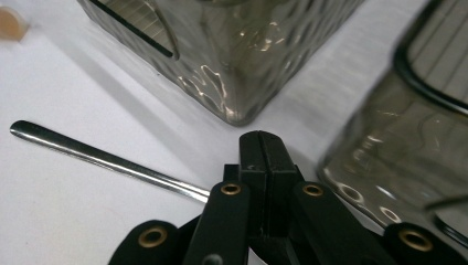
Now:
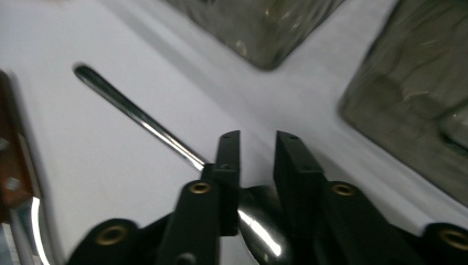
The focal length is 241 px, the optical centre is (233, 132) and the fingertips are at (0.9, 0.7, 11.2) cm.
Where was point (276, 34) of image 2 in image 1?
[248, 94]
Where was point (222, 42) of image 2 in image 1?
[191, 95]
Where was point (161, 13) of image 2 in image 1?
[124, 61]
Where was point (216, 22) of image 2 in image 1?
[183, 77]
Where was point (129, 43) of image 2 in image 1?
[86, 95]
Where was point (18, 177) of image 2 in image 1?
out of view
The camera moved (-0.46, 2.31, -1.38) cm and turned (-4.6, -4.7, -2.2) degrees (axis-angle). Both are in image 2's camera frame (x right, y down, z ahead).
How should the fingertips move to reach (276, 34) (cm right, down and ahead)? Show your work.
In image 1: (248, 94)
Lens distortion: small
Without the rotation = (248, 94) rotated by (4.6, 4.7, 2.2) degrees = (270, 74)
Parallax in y = 74 - 34 = 40 px
Pixels from centre = 74 - 132 = -58 px
Depth = (focal length × move down - pixels from centre × move ahead) / parallax = (241 × 2.31 - (-58) × (-1.38)) / 40 = (556.71 - 80.04) / 40 = 476.67 / 40 = 11.9 cm
Right of the camera = (x - centre x) × depth / focal length = (276 - 233) × 11.9 / 241 = 2.1 cm
Down from the camera = (y - centre y) × depth / focal length = (34 - 132) × 11.9 / 241 = -4.8 cm
Offset = (right, down, depth) - fingertips = (2.1, -4.8, 11.9) - (0.9, 0.7, 11.2) = (1.2, -5.5, 0.7) cm
If I closed now, would that point be between the fingertips? no
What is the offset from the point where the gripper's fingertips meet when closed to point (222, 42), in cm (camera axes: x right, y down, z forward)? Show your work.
In image 1: (191, 95)
Lens distortion: small
Without the rotation = (191, 95) rotated by (4.6, 4.7, 2.2) degrees = (212, 74)
Parallax in y = 74 - 42 = 32 px
Pixels from centre = 74 - 132 = -58 px
Depth = (focal length × move down - pixels from centre × move ahead) / parallax = (241 × 2.31 - (-58) × (-1.38)) / 32 = (556.71 - 80.04) / 32 = 476.67 / 32 = 14.9 cm
Right of the camera = (x - centre x) × depth / focal length = (222 - 233) × 14.9 / 241 = -0.7 cm
Down from the camera = (y - centre y) × depth / focal length = (42 - 132) × 14.9 / 241 = -5.6 cm
Offset = (right, down, depth) - fingertips = (-0.7, -5.6, 14.9) - (0.9, 0.7, 11.2) = (-1.6, -6.3, 3.7) cm
If I closed now, would that point be between the fingertips? no
